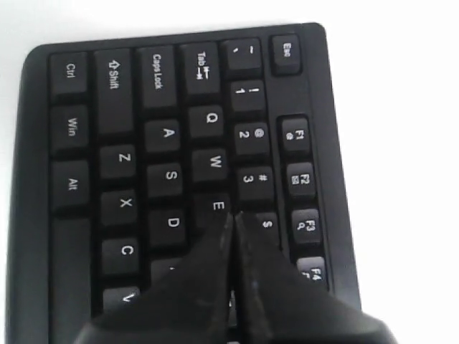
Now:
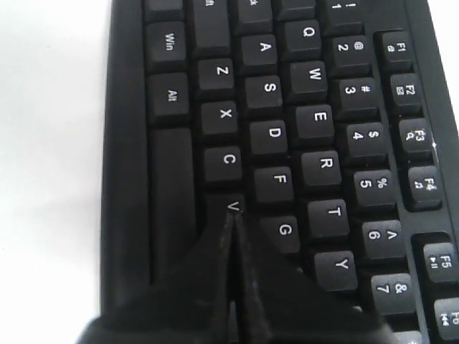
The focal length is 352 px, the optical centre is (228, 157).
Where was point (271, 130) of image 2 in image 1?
[170, 220]
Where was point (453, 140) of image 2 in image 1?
[346, 228]
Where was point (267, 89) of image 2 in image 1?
[169, 177]
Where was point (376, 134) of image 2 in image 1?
[271, 224]
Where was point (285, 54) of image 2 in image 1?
[188, 141]
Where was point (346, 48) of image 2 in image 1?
[247, 135]
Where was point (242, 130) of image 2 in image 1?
[140, 220]
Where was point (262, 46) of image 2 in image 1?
[166, 132]
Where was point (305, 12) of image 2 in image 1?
[209, 97]
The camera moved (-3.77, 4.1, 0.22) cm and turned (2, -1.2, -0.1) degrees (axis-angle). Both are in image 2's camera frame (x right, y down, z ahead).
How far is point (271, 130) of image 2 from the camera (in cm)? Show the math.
In image 1: (170, 220)
Lens distortion: small
Without the rotation = (170, 220) rotated by (-2, 1.2, 0.1) degrees = (177, 232)
Disparity in y = 232 − 130 = 102 px
Pixels from centre = 232 − 157 = 75 px
Depth = (focal length × move down − pixels from centre × move ahead) ÷ disparity = (352 × 4.1 − 75 × 0.22) ÷ 102 = (1443.2 − 16.5) ÷ 102 = 1426.7 ÷ 102 = 14.0 cm
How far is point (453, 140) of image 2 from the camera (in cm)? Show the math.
In image 1: (346, 228)
Lens distortion: small
Without the rotation = (346, 228) rotated by (-2, 1.2, 0.1) degrees = (355, 242)
Disparity in y = 242 − 140 = 102 px
Pixels from centre = 242 − 157 = 85 px
Depth = (focal length × move down − pixels from centre × move ahead) ÷ disparity = (352 × 4.1 − 85 × 0.22) ÷ 102 = (1443.2 − 18.7) ÷ 102 = 1424.5 ÷ 102 = 14.0 cm
